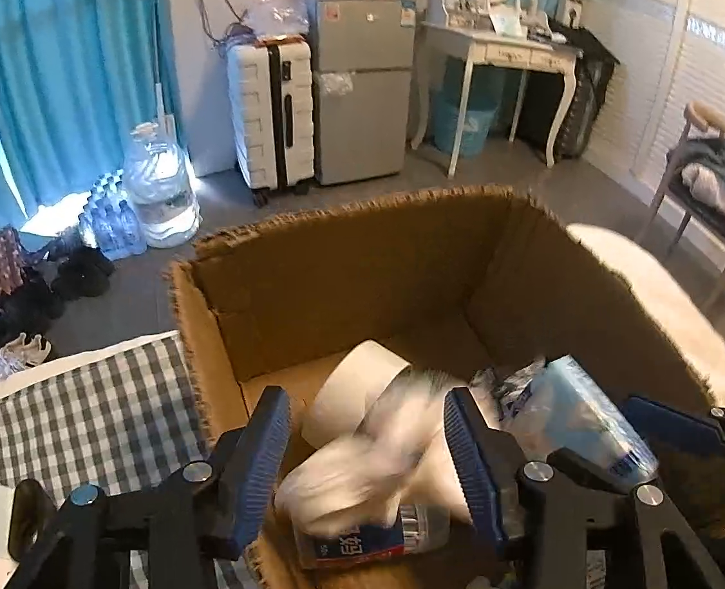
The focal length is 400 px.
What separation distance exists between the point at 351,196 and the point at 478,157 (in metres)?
0.80

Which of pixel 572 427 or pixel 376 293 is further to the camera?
pixel 376 293

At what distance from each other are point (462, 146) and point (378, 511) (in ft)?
6.43

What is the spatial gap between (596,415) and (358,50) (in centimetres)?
147.6

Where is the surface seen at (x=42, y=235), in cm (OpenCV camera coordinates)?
(-136.0, -24.9, 126.2)

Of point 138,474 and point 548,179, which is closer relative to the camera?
point 138,474

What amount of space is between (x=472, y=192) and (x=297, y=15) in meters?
1.36

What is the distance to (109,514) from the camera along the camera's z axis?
6.2 cm

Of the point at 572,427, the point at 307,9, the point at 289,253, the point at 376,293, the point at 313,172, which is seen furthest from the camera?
the point at 313,172

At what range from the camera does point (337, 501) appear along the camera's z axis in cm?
15.7

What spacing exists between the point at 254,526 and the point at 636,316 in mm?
224

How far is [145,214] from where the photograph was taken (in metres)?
1.22

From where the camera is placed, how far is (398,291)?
0.29m

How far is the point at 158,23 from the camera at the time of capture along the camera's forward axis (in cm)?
121.4

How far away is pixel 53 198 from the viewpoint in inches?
57.38

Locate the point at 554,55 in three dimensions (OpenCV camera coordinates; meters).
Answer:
(0.918, -1.149, 1.481)

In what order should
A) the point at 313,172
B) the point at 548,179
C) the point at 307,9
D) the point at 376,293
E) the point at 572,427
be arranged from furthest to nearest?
the point at 548,179, the point at 313,172, the point at 307,9, the point at 376,293, the point at 572,427

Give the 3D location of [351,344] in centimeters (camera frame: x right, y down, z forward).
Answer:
(-0.9, 4.0, 31.6)

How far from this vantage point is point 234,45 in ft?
3.91

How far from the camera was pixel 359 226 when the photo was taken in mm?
228

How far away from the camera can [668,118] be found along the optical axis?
1.48 m

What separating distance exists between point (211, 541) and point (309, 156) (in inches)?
61.51

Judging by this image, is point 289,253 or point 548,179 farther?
point 548,179
